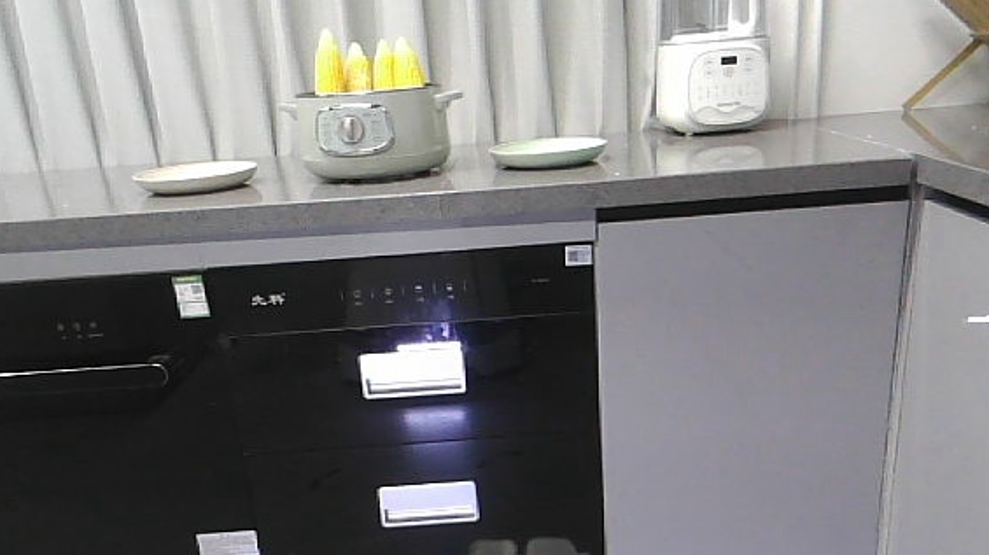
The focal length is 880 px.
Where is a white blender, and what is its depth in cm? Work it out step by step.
Pixel: (711, 55)
Endpoints: (657, 63), (769, 63)
Span in the image = 769 − 657 = 112 px
Real span ≈ 20.6 cm
Depth = focal length × real span ÷ span in the image = 880 × 20.6 ÷ 112 = 161.9 cm
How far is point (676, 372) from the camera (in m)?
1.38
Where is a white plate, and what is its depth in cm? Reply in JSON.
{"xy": [198, 177], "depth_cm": 137.8}
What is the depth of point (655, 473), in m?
1.46
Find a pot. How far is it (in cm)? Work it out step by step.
Pixel: (366, 133)
Endpoints: (298, 138), (447, 128)
Span in the image = √((447 − 298)² + (138 − 128)²) = 149 px
Real span ≈ 23.4 cm
Depth = focal length × real span ÷ span in the image = 880 × 23.4 ÷ 149 = 138.2 cm
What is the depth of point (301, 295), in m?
1.33
